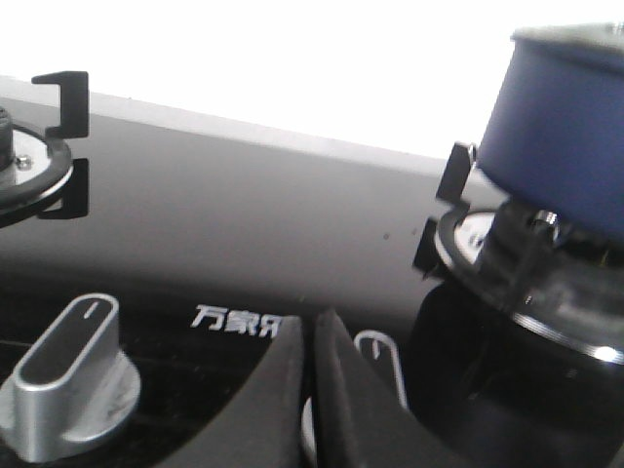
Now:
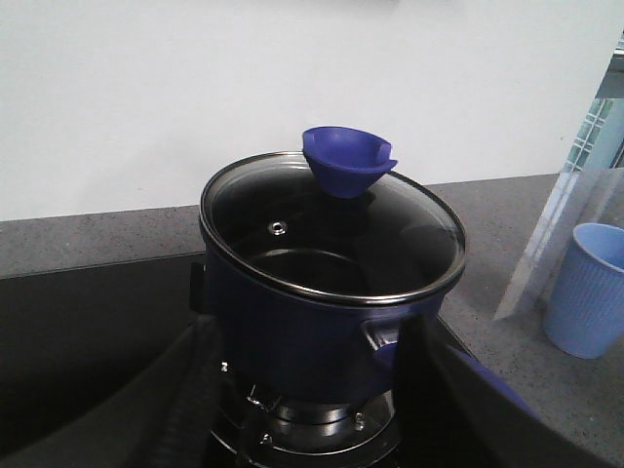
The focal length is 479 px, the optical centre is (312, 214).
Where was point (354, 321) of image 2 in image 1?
out of view
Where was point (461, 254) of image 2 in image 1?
out of view
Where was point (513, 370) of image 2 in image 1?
out of view
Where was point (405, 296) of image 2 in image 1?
out of view
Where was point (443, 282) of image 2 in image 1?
out of view
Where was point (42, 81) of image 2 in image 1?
out of view
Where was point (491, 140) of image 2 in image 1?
out of view
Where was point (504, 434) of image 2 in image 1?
on the gripper
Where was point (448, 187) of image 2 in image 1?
out of view
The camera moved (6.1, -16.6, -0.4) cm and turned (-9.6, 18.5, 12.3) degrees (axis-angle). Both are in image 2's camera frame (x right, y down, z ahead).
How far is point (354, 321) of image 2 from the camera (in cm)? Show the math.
Same point in image 1: out of view, so can't triangulate
Depth ≈ 24.0 cm
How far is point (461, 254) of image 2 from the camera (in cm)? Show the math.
Same point in image 1: out of view, so can't triangulate
Depth ≈ 28.0 cm
